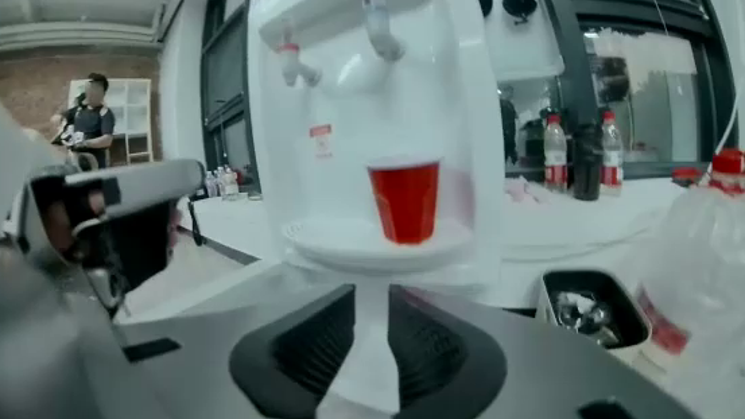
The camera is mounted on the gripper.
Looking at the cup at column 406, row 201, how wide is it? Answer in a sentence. The physical width of the cup at column 406, row 201 comes out to 5.0 cm.
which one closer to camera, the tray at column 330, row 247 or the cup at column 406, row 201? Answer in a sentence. Weighing the tray at column 330, row 247 against the cup at column 406, row 201 for camera distance, the nearer is the cup.
